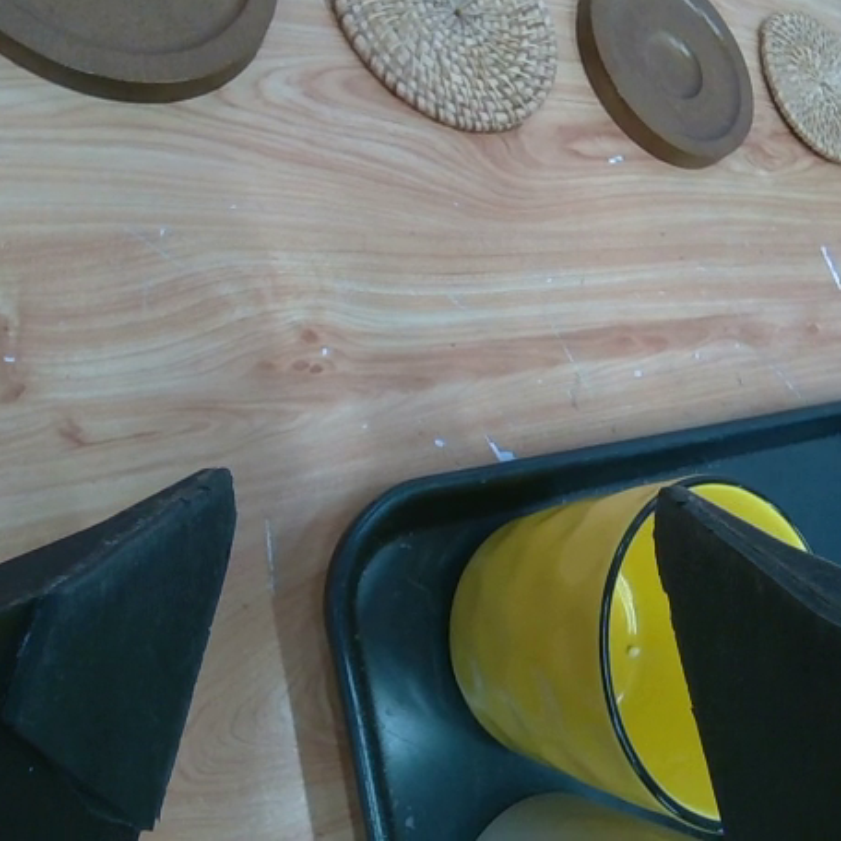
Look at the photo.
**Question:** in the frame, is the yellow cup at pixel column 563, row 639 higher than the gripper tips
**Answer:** No

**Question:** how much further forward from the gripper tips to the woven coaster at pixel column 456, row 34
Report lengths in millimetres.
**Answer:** 226 mm

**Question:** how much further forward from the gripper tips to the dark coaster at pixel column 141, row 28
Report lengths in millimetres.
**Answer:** 155 mm

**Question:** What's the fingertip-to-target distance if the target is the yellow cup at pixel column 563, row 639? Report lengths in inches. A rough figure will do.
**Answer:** 2 in

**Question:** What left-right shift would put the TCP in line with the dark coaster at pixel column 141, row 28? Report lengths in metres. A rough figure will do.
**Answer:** Left 0.10 m

